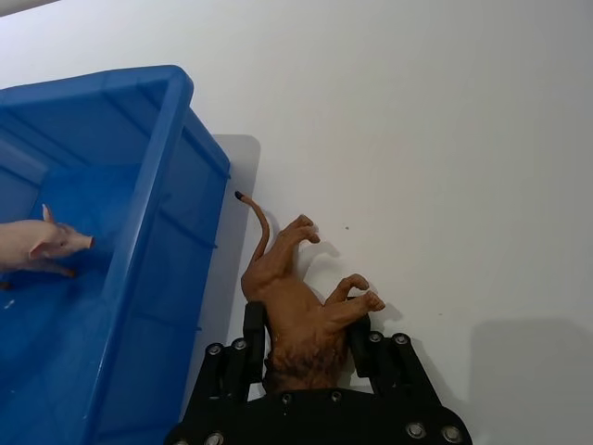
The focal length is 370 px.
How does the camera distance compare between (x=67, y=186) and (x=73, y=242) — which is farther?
(x=67, y=186)

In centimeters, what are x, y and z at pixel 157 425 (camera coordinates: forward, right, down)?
(16.4, -6.2, 9.2)

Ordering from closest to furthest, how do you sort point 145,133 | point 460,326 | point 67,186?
point 460,326 < point 145,133 < point 67,186

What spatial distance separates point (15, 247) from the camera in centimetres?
20.1

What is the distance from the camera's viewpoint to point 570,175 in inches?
6.89

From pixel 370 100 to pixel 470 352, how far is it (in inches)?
6.04

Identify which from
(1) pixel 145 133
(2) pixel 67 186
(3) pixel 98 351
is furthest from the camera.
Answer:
(2) pixel 67 186

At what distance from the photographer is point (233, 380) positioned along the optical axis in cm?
13.6

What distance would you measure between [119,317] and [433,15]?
254 millimetres

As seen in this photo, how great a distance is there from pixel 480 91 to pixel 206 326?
0.204 meters

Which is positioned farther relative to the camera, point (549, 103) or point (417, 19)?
point (417, 19)

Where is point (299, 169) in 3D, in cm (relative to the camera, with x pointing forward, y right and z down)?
(22.5, 0.3, -3.3)

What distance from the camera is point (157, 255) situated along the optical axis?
0.541 feet

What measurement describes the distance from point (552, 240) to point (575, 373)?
0.057m

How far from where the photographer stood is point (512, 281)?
0.545 feet

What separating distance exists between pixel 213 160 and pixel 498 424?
0.189 meters

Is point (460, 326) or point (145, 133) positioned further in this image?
point (145, 133)

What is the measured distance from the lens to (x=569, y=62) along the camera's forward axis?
0.644 ft

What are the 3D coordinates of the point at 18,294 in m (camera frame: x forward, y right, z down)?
(0.243, -0.186, 0.048)

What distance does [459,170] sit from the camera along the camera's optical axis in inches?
7.61

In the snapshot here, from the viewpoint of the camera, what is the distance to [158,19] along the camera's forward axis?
0.325m

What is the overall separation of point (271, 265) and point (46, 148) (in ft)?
0.641

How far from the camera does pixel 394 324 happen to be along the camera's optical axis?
17.5 centimetres
